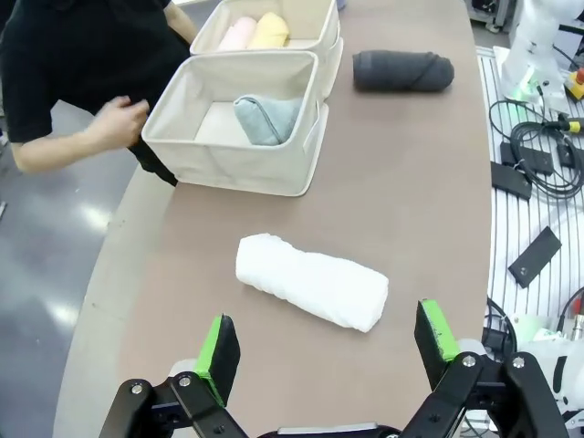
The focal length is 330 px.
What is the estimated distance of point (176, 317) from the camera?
19.44 inches

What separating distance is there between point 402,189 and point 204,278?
383 millimetres

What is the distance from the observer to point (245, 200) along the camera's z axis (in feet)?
1.898

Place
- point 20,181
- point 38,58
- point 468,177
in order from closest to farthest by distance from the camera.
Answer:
point 38,58 < point 468,177 < point 20,181

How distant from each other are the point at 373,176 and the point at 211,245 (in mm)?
317

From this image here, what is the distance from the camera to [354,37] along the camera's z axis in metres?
0.780

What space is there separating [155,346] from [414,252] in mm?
451

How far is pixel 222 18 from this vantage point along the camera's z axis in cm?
64.1

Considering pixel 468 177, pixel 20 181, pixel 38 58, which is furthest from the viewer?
pixel 20 181

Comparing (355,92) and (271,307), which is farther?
(355,92)

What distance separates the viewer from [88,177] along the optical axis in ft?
5.570

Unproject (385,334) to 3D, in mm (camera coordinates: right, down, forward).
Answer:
(155, 166, 474)

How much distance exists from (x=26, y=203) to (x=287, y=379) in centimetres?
208.3

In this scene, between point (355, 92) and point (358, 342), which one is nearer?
point (358, 342)

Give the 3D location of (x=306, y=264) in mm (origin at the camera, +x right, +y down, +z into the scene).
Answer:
(30, 53, 459)

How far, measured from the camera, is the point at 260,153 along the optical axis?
46.3 cm

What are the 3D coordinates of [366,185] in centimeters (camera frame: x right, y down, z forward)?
(14.8, -7.3, 58.6)

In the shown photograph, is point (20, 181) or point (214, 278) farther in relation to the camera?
point (20, 181)

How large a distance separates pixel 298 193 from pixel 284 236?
8.1 cm

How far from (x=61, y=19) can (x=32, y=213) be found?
5.568 feet

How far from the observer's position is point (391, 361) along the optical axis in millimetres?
456

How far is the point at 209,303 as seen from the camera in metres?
0.503

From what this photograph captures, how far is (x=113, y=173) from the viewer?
1692 mm
